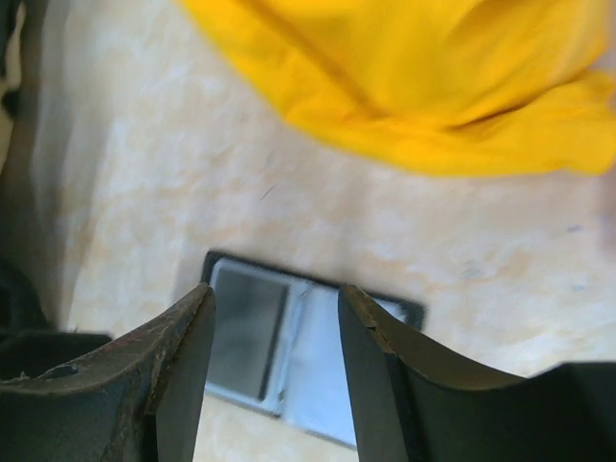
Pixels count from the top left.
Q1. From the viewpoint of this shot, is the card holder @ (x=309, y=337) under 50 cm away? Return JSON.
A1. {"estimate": true}

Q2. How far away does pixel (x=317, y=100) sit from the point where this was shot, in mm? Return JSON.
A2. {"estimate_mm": 255}

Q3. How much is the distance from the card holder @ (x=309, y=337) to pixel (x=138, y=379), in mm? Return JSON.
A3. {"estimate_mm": 218}

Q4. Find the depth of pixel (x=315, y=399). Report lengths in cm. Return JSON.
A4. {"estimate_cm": 27.7}

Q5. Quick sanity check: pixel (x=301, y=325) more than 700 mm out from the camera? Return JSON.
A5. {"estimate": false}

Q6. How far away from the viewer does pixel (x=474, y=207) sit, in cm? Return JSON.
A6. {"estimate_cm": 26.5}

